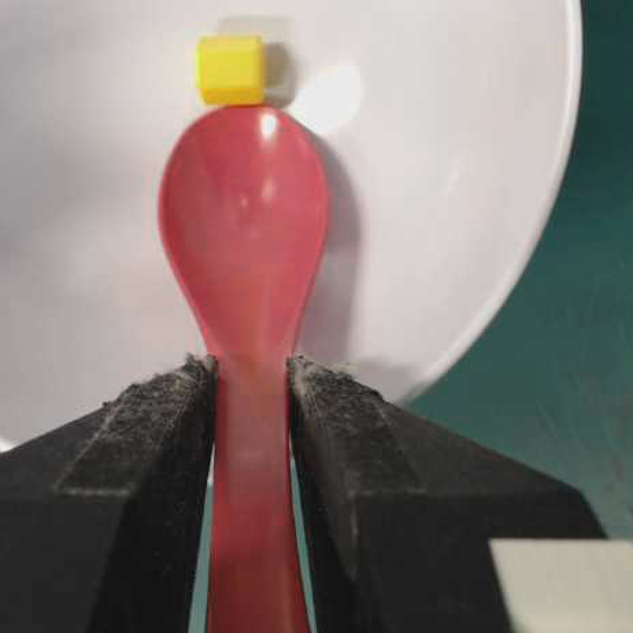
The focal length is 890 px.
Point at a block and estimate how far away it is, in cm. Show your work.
Position in the image: (229, 67)
Endpoints: (230, 36), (230, 104)
Span in the image = 104 - 36 = 68 px
Physical span ~ 1.5 cm
Depth = focal length * physical span / span in the image = 890 * 1.5 / 68 = 19.6 cm
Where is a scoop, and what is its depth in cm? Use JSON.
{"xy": [247, 207], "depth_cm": 19.2}
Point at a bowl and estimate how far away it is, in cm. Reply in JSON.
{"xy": [11, 207], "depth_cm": 20.3}
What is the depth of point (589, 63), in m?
0.214
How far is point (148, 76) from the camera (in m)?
0.211
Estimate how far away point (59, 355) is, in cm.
19.0
